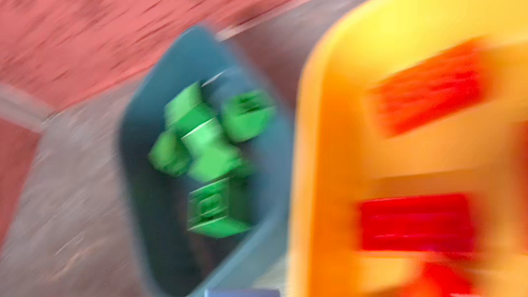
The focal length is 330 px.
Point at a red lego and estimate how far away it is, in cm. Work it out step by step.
Pixel: (431, 91)
Endpoints: (421, 62), (443, 116)
Size in the image = sqrt((443 - 421)^2 + (116 - 62)^2) = 58 px
Physical size: about 3.7 cm
Depth = focal length * physical size / size in the image = 330 * 3.7 / 58 = 21.1 cm
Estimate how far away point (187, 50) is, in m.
0.36
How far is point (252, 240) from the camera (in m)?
0.21
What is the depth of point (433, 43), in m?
0.22
